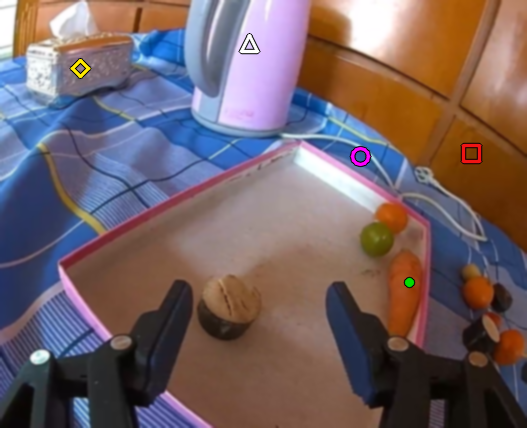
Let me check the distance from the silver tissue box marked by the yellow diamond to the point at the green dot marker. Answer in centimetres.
It's about 49.2 cm.
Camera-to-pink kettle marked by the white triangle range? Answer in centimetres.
The depth is 30.0 cm.
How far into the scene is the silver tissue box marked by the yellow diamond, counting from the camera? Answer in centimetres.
Around 32.9 cm.
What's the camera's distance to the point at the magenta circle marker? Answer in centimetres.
Roughly 45.1 cm.
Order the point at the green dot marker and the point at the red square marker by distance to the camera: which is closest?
The point at the green dot marker.
